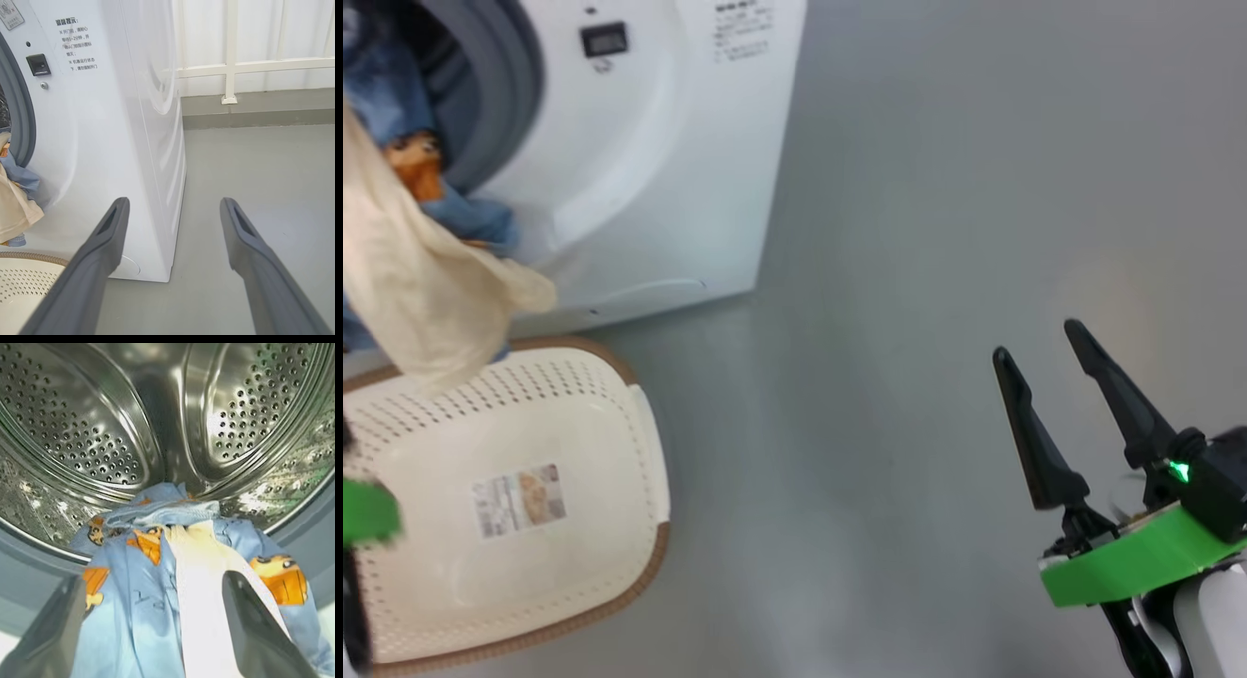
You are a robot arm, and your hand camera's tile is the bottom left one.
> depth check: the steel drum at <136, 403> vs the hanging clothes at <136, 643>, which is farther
The steel drum.
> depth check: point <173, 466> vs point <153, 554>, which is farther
Point <173, 466>.
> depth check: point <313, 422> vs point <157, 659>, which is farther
Point <313, 422>.
